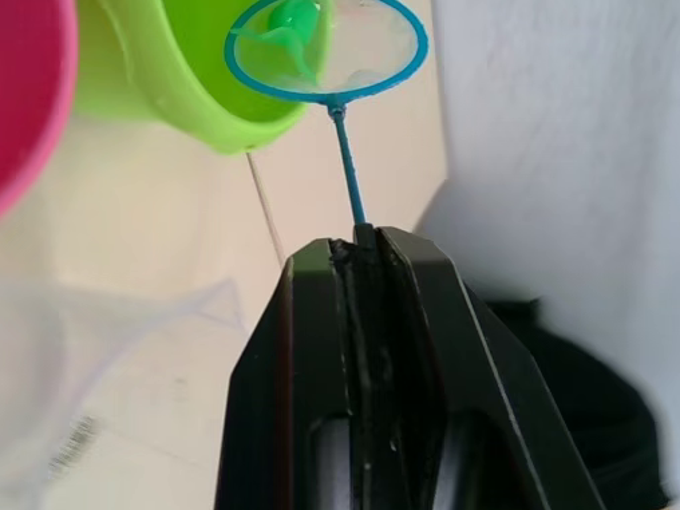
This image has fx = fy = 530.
[request] How far from the camera would you say the spot at column 437, row 134 is? Answer in m. Just the number.
[reply] 0.765
[request] Between the spot at column 561, row 217 and the spot at column 46, row 284, which is further from where the shot was taken?
[reply] spot at column 561, row 217
[request] What's the straight distance from the spot at column 561, row 217 over to the spot at column 24, row 340? Answer in m. Just the number.
[reply] 0.726
[request] Find the depth of the spot at column 24, row 340. Answer in m. Just the number.
[reply] 0.226
[request] What is the Euclidean distance between the spot at column 415, row 268 and the spot at column 585, row 237? Answer in m. Just the number.
[reply] 0.792
